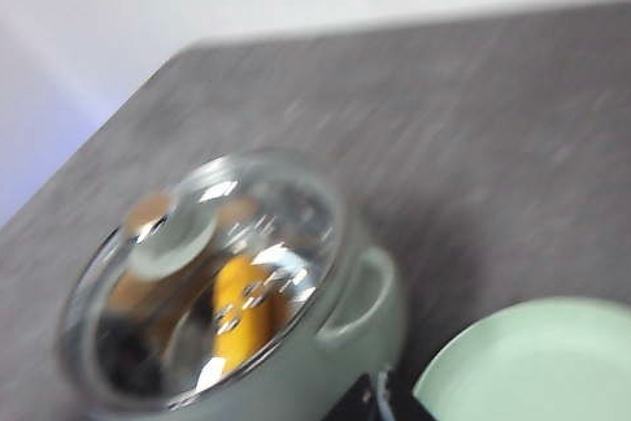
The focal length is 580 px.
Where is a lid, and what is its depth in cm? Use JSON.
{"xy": [216, 263], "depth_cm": 53.2}
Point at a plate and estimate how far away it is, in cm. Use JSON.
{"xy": [577, 396], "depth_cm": 39.6}
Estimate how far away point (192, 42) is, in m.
1.129
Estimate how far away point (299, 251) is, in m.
0.523
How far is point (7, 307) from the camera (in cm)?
77.1
